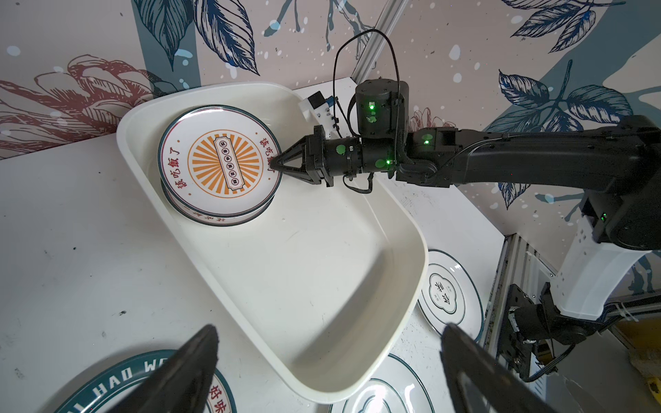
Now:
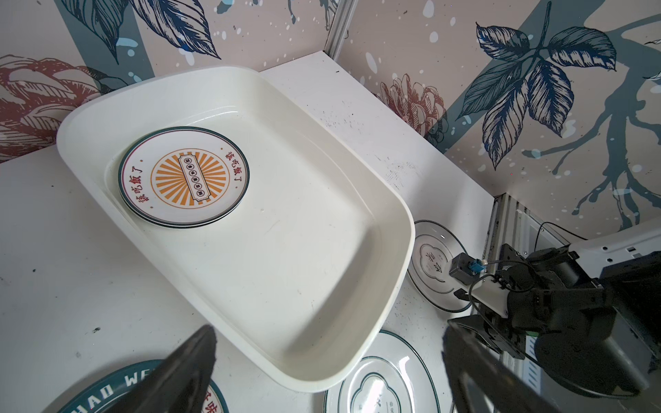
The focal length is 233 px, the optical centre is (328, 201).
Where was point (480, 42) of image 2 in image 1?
[502, 88]
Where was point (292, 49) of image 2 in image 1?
[323, 73]
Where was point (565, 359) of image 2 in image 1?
moved
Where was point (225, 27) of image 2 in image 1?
[268, 48]
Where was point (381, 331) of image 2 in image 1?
[389, 355]
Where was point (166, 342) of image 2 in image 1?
[184, 334]
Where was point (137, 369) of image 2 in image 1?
[156, 357]
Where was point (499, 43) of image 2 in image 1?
[520, 91]
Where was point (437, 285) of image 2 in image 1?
[444, 316]
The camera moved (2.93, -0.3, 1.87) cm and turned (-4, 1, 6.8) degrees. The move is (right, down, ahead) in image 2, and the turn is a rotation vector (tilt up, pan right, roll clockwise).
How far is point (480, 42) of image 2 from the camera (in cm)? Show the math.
In image 1: (502, 88)
Lens distortion: small, but non-square pixels can throw off triangulation
Depth ≈ 57.5 cm
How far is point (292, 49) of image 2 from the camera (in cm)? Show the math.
In image 1: (323, 73)
Lens distortion: small, but non-square pixels can throw off triangulation
Depth ≈ 67.4 cm
